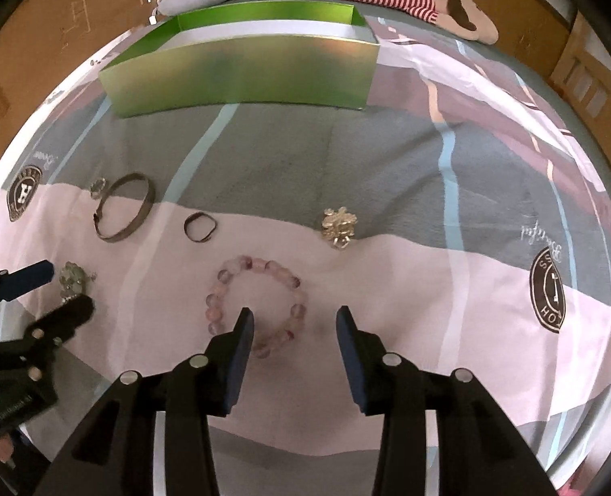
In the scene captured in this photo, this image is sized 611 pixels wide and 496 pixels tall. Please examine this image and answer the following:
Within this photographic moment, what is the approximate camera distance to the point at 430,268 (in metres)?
0.144

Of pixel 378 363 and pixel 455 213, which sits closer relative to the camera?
pixel 378 363

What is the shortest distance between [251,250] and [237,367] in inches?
3.00

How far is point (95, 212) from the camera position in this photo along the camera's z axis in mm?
149

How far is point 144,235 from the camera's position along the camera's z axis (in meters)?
0.144

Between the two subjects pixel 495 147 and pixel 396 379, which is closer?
pixel 396 379

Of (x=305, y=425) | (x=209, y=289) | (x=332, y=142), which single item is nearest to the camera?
(x=305, y=425)

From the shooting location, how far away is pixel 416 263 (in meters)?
0.145

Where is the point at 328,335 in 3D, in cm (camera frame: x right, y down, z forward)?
(1.2, 4.6, 12.7)

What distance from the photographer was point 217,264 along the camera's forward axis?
0.458 feet

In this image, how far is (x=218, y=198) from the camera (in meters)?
0.158

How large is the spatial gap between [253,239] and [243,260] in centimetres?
1.5

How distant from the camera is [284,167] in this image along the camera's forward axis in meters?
0.170

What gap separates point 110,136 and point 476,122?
420 mm

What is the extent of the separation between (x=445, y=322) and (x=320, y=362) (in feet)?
0.263

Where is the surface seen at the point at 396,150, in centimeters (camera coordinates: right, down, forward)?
(7.4, -7.9, 18.3)

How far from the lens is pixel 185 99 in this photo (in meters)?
0.190

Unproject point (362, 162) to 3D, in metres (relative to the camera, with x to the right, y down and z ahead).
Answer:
(0.043, -0.064, 0.175)

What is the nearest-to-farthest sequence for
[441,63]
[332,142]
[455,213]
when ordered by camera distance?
[455,213] < [332,142] < [441,63]

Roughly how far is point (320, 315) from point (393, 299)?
4.4 cm

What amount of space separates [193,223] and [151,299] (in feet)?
0.184

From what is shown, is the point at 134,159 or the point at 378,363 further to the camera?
the point at 134,159

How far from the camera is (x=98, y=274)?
131 mm
